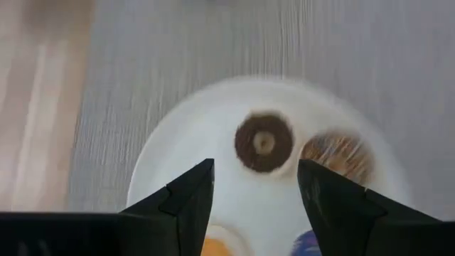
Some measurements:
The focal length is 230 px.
The dark brown donut located at 264,143 measures 43 millimetres across.
As for the speckled donut located at 338,156 and the white plate located at 184,141, the farther away is the white plate.
In camera coordinates, the dark brown donut located at 264,143 has a depth of 168 millimetres.
